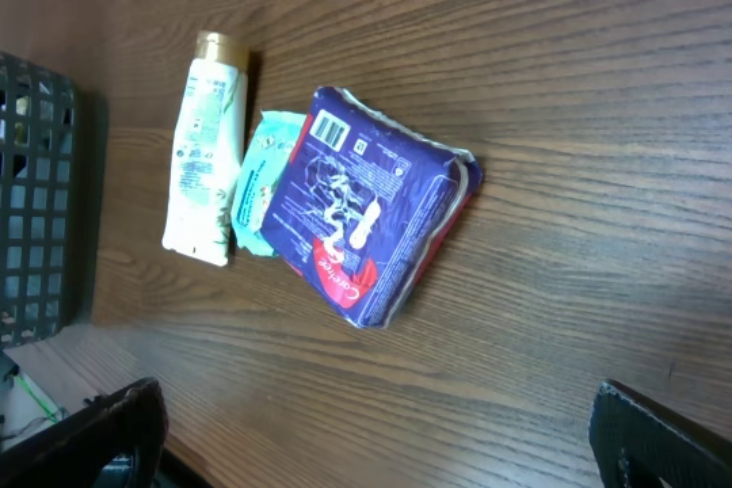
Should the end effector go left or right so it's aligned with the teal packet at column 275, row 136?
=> left
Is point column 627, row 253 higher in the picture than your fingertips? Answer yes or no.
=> yes
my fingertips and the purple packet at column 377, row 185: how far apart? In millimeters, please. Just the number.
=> 192
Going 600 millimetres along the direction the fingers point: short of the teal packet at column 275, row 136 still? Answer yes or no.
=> no
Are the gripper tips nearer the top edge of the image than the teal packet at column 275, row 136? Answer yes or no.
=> no
